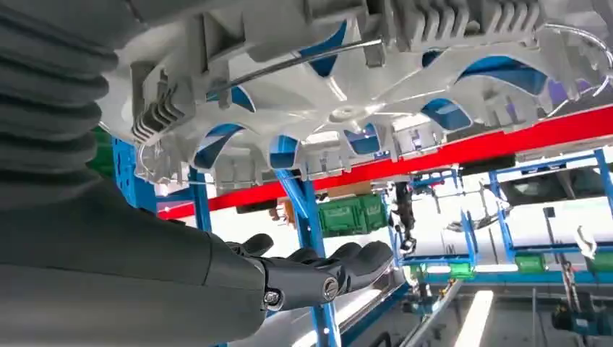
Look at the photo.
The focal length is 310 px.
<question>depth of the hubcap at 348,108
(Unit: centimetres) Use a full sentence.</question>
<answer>The camera's distance to the hubcap at 348,108 comes out to 27.9 cm.</answer>
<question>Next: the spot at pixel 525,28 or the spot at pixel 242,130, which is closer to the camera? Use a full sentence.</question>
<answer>Comparing the spot at pixel 525,28 with the spot at pixel 242,130, the nearer to the camera is the spot at pixel 525,28.</answer>
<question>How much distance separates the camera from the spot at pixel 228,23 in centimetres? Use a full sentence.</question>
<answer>Measured from the camera, the spot at pixel 228,23 is 12.7 cm away.</answer>
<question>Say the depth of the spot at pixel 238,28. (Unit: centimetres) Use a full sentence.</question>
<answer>The spot at pixel 238,28 is at a depth of 12.7 cm.</answer>
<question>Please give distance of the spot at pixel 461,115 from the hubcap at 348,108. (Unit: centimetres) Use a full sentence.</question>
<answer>A string stretched from the spot at pixel 461,115 to the hubcap at 348,108 would measure 16.0 cm.</answer>
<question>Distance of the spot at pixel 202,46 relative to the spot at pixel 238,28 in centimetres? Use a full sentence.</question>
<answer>The direct distance between the spot at pixel 238,28 and the spot at pixel 202,46 works out to 1.8 cm.</answer>
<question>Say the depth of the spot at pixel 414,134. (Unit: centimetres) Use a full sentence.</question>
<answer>Looking through the camera, the spot at pixel 414,134 is about 40.4 cm away.</answer>
